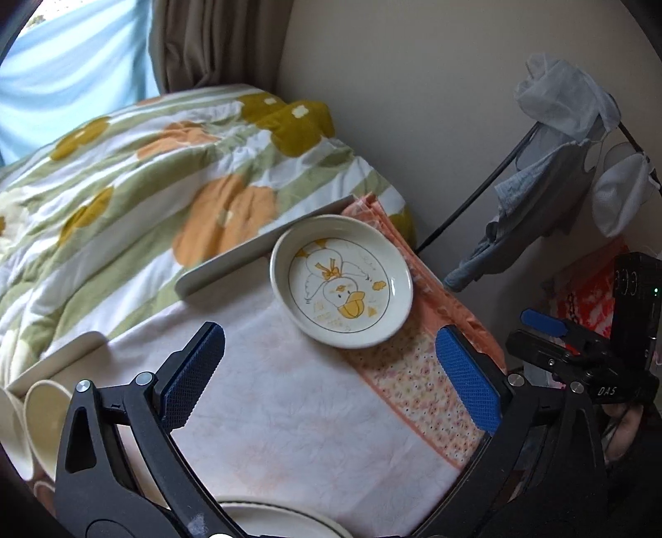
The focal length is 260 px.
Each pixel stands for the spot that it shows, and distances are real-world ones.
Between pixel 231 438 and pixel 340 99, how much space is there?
42.96 inches

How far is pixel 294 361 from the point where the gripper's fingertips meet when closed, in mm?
163

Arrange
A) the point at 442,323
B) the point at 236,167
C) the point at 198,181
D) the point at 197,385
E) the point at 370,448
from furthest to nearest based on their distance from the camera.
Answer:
the point at 236,167, the point at 198,181, the point at 442,323, the point at 370,448, the point at 197,385

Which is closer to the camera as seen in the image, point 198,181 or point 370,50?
point 198,181

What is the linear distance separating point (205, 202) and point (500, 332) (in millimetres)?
1145

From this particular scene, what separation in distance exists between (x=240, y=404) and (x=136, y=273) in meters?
0.38

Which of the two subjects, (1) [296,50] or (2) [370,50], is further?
(1) [296,50]

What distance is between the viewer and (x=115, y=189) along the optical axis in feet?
1.32

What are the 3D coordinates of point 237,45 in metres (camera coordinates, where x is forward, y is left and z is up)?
(0.826, 0.430, 0.963)

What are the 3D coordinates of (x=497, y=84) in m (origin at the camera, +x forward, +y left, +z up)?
(0.502, -0.484, 0.495)

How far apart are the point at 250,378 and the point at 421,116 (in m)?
0.86

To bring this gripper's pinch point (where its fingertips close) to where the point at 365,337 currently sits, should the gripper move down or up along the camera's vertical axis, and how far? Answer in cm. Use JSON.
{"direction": "down", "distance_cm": 6.4}

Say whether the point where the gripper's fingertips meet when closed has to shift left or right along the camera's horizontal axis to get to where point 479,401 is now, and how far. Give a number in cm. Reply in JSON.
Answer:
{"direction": "right", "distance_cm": 5.1}

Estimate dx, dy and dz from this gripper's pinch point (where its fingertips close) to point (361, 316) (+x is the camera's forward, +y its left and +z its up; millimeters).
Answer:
(189, -39, -44)

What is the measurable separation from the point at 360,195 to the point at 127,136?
0.79m

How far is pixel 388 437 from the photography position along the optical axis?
23.8cm

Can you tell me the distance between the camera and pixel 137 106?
67.7 cm

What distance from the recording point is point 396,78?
0.71 meters

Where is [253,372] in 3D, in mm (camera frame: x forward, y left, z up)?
(243, 83, -125)

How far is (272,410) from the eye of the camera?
0.739 feet

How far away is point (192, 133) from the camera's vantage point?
67.4 cm

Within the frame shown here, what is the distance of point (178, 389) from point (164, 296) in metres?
0.45

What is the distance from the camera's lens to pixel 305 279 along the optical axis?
32.5 centimetres

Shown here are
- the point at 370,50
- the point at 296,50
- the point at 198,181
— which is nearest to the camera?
the point at 198,181

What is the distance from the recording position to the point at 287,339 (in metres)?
0.28

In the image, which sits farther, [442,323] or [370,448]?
[442,323]

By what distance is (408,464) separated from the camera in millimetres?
218
